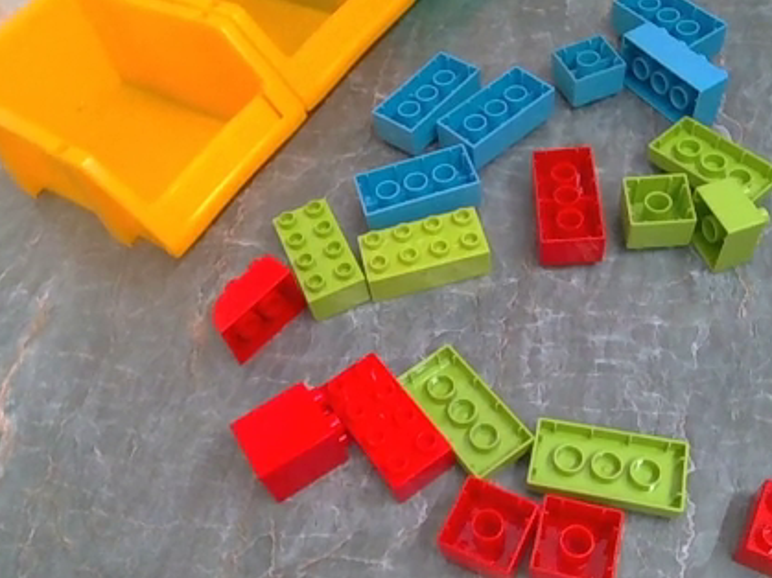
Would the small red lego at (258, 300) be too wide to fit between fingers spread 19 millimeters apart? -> Yes
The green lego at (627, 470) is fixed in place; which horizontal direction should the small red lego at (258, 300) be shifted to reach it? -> Right
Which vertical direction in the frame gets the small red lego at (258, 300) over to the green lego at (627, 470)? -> Down
